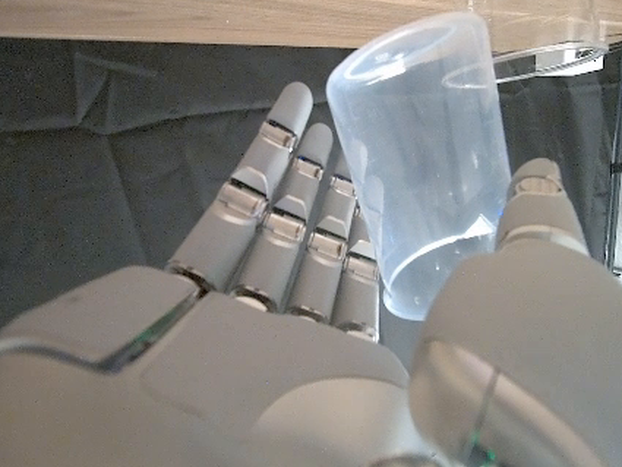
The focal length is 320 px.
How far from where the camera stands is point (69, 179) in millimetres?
486

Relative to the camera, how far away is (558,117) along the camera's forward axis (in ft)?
2.491

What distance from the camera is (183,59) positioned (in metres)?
0.496

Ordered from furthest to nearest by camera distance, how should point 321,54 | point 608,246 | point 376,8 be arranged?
1. point 608,246
2. point 321,54
3. point 376,8

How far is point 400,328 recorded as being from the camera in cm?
70.3

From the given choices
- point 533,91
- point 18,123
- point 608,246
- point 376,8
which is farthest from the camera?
point 608,246

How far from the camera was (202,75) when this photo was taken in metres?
0.505

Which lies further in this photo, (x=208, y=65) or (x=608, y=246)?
(x=608, y=246)

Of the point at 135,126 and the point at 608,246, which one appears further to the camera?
the point at 608,246

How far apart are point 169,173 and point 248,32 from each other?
0.718 feet

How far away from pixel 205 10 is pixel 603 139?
3.325 feet

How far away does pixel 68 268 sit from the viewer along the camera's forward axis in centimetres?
50.5

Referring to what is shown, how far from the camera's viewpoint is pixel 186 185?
0.528 meters

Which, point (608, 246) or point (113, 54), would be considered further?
point (608, 246)

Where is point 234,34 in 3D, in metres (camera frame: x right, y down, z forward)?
(-0.100, -0.250, 0.462)

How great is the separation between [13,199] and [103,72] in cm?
19.4

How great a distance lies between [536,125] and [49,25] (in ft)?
2.968

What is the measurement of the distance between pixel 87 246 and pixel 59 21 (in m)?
0.263

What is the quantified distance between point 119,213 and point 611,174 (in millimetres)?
1190

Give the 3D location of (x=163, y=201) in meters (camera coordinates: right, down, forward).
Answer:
(-0.220, -0.045, 0.523)

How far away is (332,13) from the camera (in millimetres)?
422

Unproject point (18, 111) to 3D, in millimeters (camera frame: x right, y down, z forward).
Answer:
(-366, -141, 459)

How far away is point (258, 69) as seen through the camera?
1.722ft
